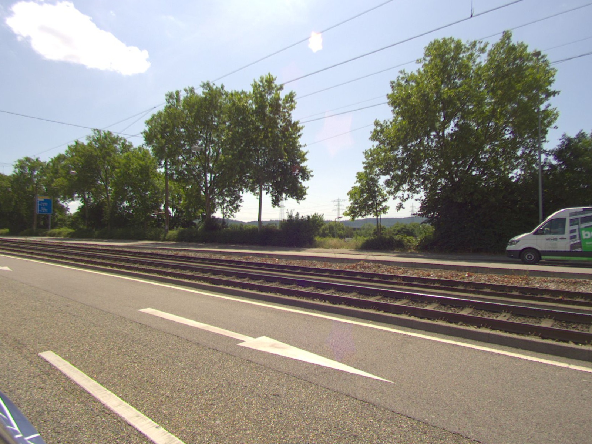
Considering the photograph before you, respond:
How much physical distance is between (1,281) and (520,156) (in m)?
28.0

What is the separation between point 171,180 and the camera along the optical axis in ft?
151

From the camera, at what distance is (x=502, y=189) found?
82.7ft

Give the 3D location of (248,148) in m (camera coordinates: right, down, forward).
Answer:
(-4.59, -6.83, 35.45)

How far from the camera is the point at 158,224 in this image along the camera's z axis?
59028mm

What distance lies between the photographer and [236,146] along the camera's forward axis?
1419 inches

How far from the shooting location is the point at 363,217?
98.4 feet

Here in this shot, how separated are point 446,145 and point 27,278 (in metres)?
23.4

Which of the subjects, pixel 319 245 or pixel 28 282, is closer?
pixel 28 282

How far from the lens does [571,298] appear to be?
28.7ft

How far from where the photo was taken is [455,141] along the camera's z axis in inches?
878

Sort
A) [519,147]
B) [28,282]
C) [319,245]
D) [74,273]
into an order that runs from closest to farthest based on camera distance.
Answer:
1. [28,282]
2. [74,273]
3. [519,147]
4. [319,245]

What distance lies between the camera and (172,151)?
4189cm

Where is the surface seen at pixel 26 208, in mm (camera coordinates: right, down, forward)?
(-58412, -2954, 79783)

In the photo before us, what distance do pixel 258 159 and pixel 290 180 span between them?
5207mm

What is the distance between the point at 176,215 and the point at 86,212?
50.9 feet

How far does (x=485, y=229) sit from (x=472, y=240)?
3.68 ft

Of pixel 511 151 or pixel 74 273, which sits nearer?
pixel 74 273

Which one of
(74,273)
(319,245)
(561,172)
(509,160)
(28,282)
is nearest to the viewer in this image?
(28,282)

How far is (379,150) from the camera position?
1154 inches

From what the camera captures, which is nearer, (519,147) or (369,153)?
(519,147)

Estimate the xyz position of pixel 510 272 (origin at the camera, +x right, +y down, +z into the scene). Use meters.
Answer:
(6.49, 1.49, 11.19)

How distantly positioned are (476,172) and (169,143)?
2892cm
